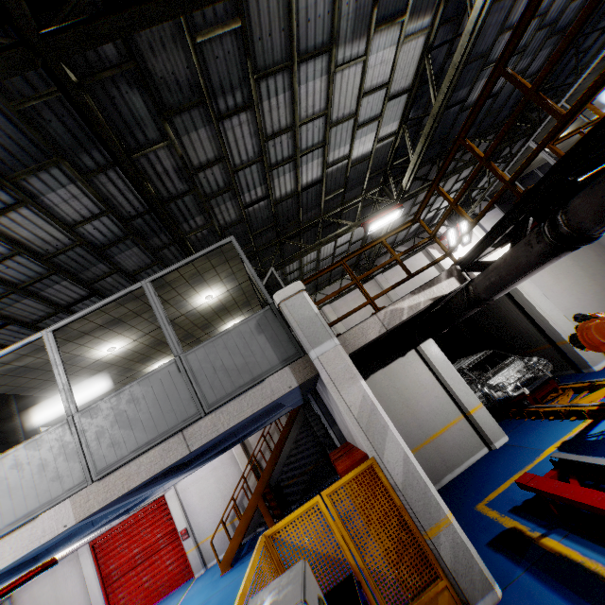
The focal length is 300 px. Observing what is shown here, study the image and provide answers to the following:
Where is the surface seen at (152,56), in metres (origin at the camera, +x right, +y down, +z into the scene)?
(-2.40, -3.95, 4.85)

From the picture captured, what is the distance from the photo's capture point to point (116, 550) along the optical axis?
565 inches

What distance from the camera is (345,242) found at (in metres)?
15.0

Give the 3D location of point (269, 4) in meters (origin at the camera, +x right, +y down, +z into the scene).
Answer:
(-0.55, -5.04, 5.11)

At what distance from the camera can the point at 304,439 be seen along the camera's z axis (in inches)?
624

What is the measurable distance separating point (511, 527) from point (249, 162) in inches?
362

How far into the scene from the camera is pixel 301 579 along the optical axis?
2.60 meters

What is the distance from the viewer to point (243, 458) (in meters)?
15.4

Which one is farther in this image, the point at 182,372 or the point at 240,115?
the point at 240,115

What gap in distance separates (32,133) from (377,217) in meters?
9.53

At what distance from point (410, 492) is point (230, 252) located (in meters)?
5.60

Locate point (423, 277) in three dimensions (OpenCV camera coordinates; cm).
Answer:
(756, -157, 1897)

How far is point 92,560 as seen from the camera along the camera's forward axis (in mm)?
14086

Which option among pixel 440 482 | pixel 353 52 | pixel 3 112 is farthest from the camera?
pixel 440 482

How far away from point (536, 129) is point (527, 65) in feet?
10.2

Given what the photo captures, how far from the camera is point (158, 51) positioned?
4.84m

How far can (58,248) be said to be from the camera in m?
6.79

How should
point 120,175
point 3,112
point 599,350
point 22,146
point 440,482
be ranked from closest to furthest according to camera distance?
1. point 599,350
2. point 3,112
3. point 22,146
4. point 120,175
5. point 440,482

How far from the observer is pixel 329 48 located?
245 inches

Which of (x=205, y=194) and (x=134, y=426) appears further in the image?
(x=205, y=194)

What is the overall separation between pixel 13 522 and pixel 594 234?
8.83m

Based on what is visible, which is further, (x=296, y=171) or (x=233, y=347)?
(x=296, y=171)

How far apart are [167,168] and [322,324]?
484cm
